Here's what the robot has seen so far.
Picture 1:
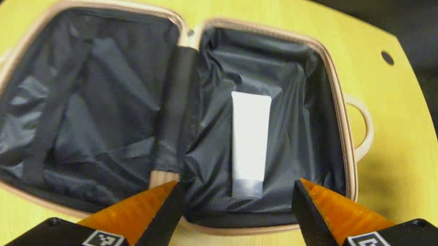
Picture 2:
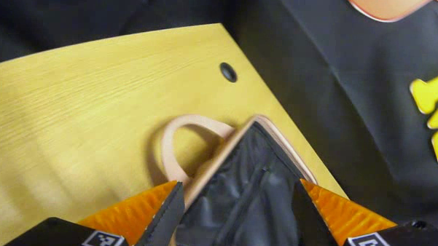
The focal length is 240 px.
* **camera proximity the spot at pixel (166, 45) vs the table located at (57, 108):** The table located at (57, 108).
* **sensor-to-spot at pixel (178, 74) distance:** 31.5 cm.
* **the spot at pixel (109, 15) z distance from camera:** 43.5 cm.
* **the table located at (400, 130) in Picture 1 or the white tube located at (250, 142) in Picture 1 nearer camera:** The white tube.
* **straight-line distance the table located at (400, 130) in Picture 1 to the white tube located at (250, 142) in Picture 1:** 36.8 cm.
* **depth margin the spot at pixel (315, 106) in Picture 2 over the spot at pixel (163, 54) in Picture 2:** 21.3 cm.
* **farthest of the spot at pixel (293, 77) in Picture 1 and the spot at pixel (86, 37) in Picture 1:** The spot at pixel (293, 77) in Picture 1.
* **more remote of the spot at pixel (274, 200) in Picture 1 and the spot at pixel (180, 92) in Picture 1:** The spot at pixel (274, 200) in Picture 1.
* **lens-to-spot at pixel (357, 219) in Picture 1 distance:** 9.0 cm.
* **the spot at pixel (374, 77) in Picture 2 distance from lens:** 41.9 cm.
